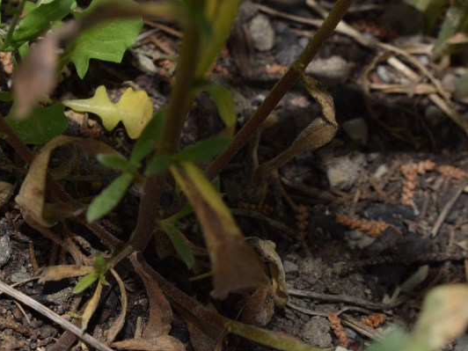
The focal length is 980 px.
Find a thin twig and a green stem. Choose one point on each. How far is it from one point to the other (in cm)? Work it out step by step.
Thin twig: at (12, 294), depth ≈ 29.0 cm
Green stem: at (168, 135), depth ≈ 24.2 cm
Gap across the image ≈ 6.2 cm
Depth gap = 29.0 − 24.2 = 4.8 cm
Straight-line distance = √(gap across the image² + depth gap²) = √(6.2² + 4.8²) = 7.8 cm
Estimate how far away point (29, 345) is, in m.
0.29
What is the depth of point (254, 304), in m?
0.30
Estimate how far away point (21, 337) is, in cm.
29.0
